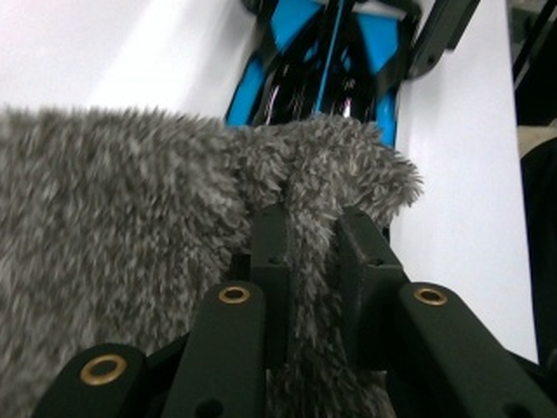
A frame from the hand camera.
farther target (the surface at (519, 286), the surface at (75, 269)): the surface at (519, 286)
the surface at (543, 258) camera distance: 0.235 meters
lens-to-surface at (277, 74) distance: 0.148 meters
farther target (the surface at (30, 244), the surface at (20, 103)): the surface at (20, 103)
the surface at (521, 114) observed depth: 0.456 meters
